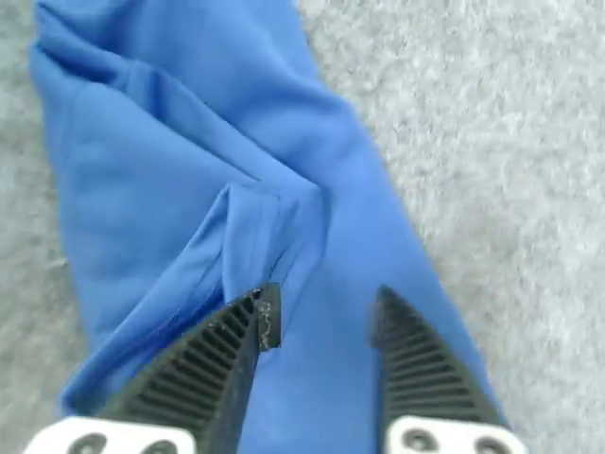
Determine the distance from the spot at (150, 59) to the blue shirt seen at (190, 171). 44 mm
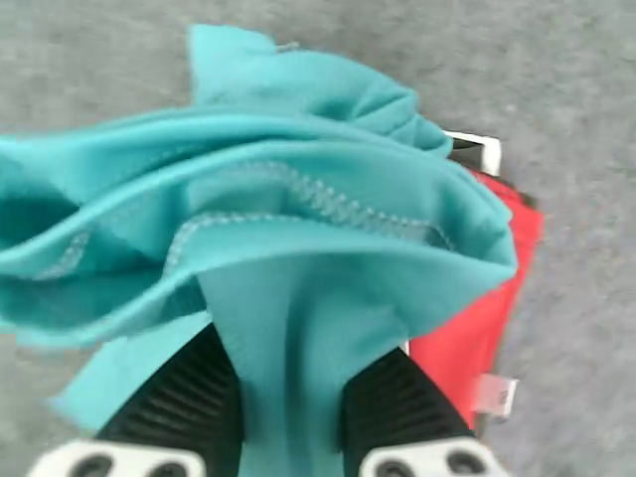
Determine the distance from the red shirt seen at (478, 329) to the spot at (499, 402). 30 mm
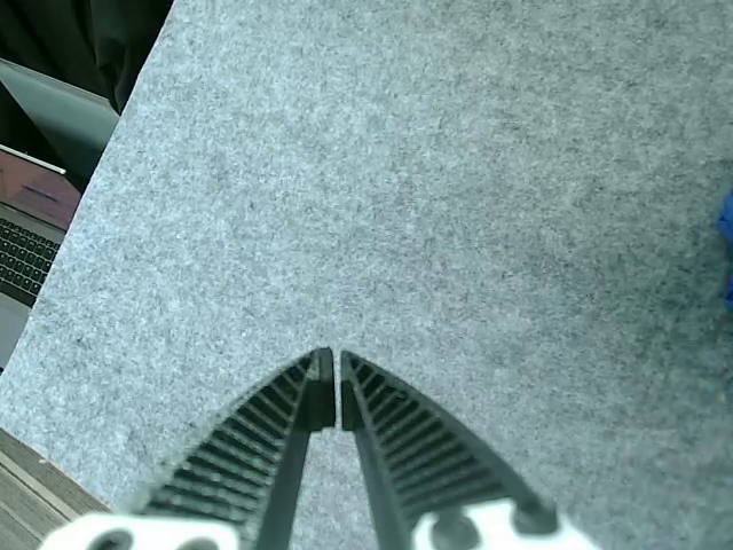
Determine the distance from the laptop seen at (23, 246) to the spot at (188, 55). 583 mm
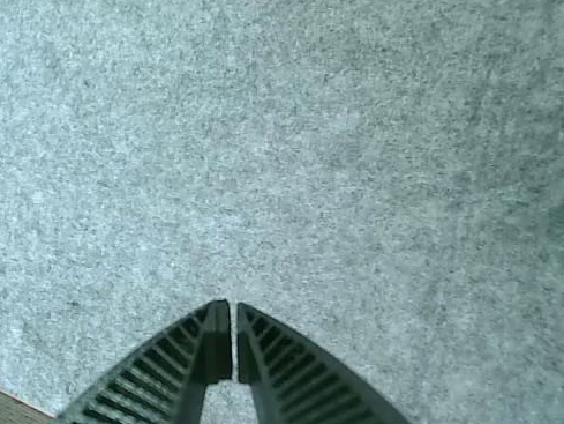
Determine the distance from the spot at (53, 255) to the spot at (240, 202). 144 mm
